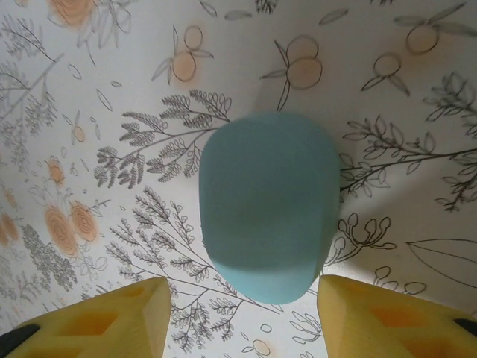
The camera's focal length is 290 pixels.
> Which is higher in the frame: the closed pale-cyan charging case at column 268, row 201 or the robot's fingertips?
the closed pale-cyan charging case at column 268, row 201
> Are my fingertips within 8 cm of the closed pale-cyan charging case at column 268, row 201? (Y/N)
Y
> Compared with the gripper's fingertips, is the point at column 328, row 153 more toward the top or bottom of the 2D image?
top
